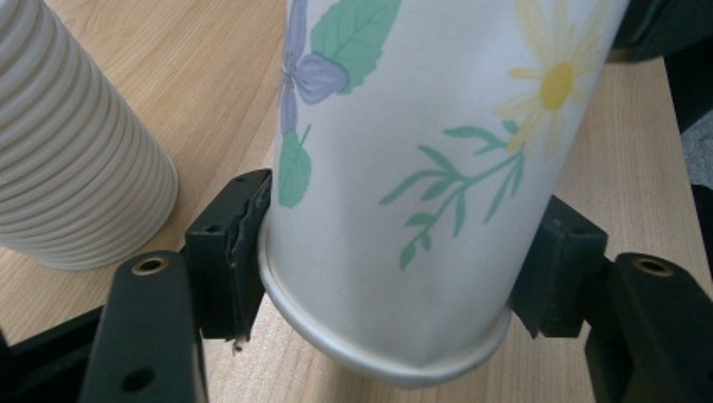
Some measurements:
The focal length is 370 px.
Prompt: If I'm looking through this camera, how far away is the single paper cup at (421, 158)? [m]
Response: The camera is 0.054m from the single paper cup at (421, 158).

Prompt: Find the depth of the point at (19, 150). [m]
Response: The point at (19, 150) sits about 0.106m away.

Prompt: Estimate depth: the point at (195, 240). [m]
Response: Its depth is about 0.072m.

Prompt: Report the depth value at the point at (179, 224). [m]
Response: The camera is 0.172m from the point at (179, 224).

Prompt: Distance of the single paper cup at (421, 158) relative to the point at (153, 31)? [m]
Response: Straight line: 0.261m.

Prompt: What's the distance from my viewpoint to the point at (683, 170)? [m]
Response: About 0.180m.

